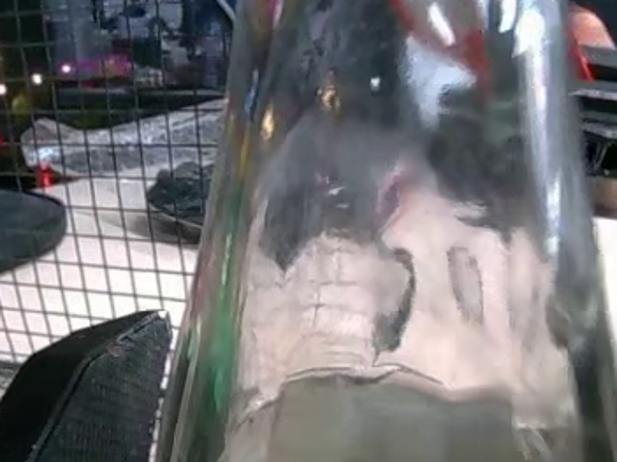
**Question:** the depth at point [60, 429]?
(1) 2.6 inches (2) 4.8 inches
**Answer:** 1

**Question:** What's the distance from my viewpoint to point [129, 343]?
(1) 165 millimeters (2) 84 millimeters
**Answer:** 2

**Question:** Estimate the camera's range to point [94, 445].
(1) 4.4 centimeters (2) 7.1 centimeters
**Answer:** 2

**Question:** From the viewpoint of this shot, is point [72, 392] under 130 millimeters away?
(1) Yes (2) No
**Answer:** 1

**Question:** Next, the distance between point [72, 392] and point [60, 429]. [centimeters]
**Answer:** 0.5 centimeters

